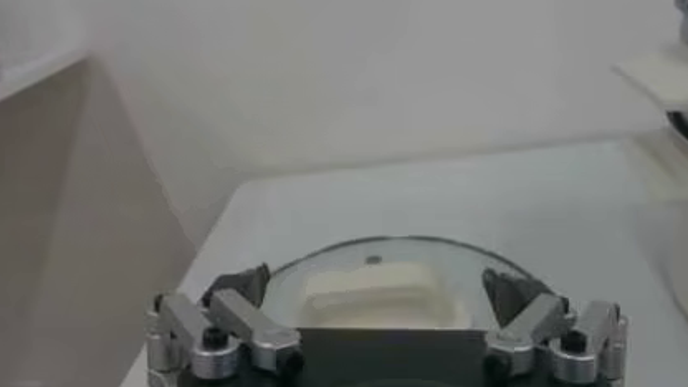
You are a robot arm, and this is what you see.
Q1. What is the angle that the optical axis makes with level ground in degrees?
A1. 27

